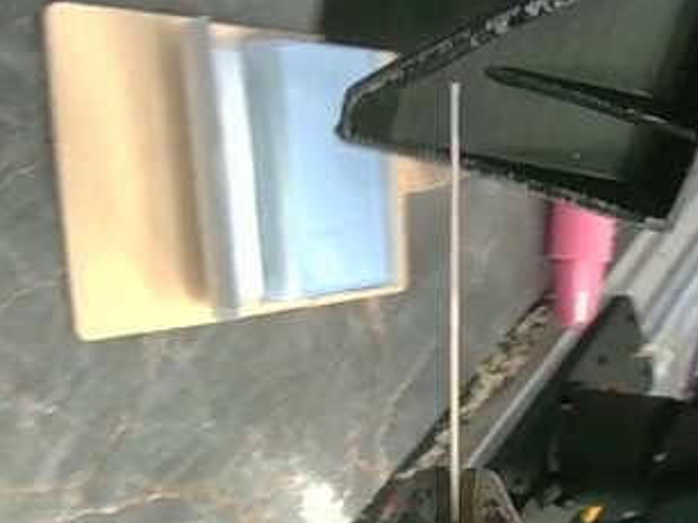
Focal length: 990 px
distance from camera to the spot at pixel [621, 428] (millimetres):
479
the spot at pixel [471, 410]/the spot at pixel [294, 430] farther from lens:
spot at pixel [471, 410]
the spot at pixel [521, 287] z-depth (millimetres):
506
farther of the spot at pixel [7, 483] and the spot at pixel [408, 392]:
spot at pixel [408, 392]
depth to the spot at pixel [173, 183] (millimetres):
353
